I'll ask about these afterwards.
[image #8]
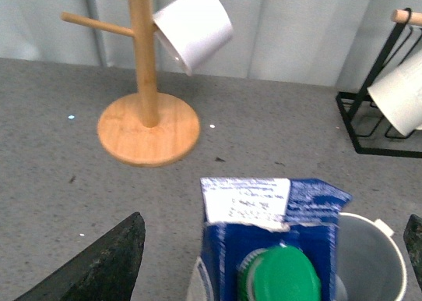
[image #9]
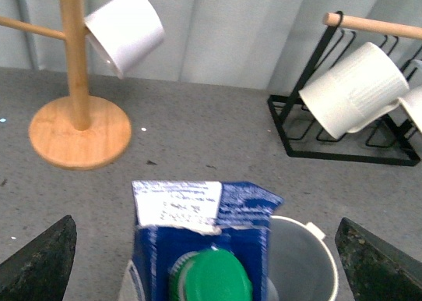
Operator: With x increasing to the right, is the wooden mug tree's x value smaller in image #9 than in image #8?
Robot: Yes
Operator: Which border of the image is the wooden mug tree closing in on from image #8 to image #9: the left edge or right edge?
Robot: Left edge
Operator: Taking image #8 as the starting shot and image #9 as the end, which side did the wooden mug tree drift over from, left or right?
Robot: Right
